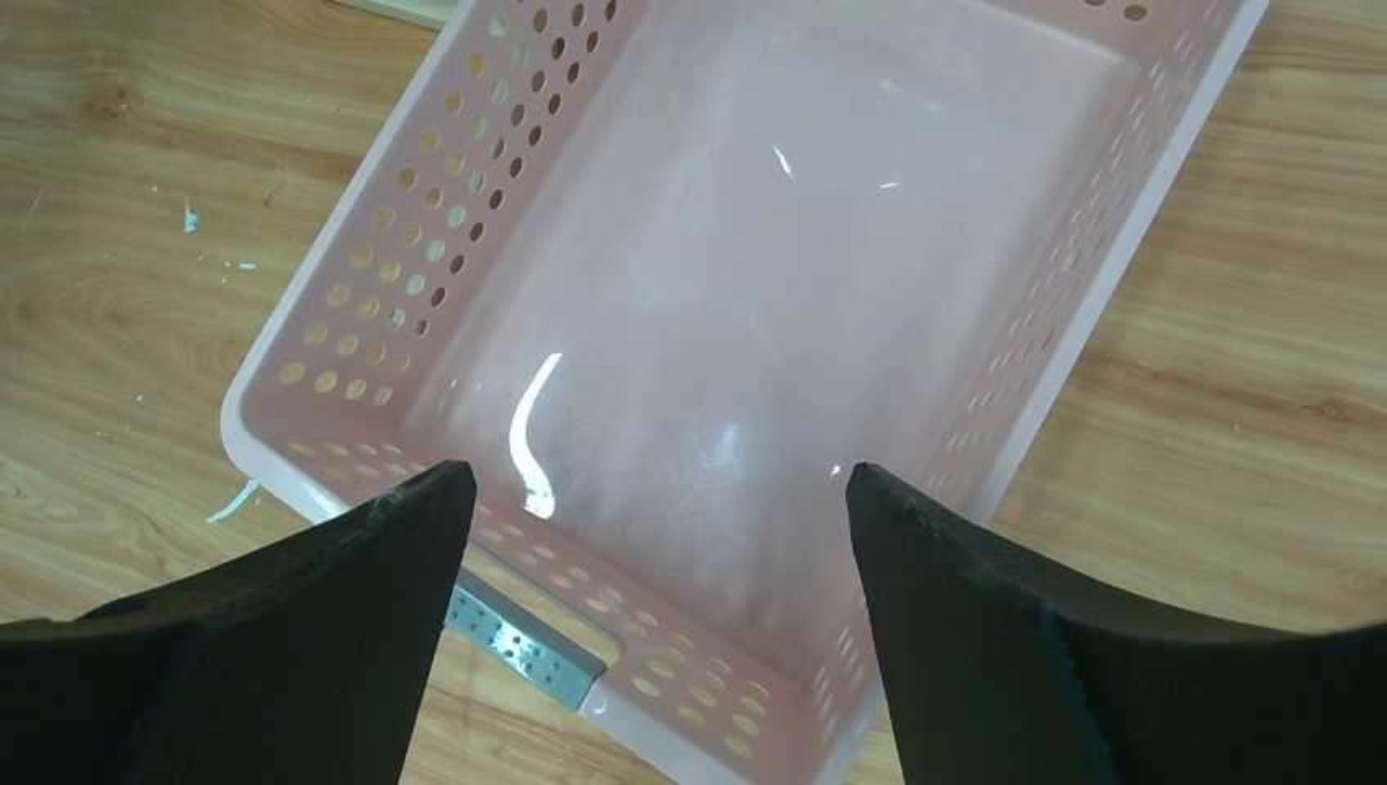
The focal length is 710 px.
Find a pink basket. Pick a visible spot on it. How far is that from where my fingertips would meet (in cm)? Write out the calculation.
Where the fingertips would meet: pixel (658, 480), depth: about 14.9 cm
Pink basket: pixel (720, 254), depth: about 28.0 cm
Ahead = object depth - fingertip depth = 28.0 - 14.9 = 13.1 cm
Right of the fingertips: about 1.9 cm
Down from the fingertips: about -7.3 cm
Total distance = sqrt(ahead^2 + right^2 + down^2) = sqrt(13.1^2 + 1.9^2 + (-7.3)^2) = 15.1 cm
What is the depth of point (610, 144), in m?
0.295
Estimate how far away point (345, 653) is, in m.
0.096
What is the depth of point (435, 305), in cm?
27.6
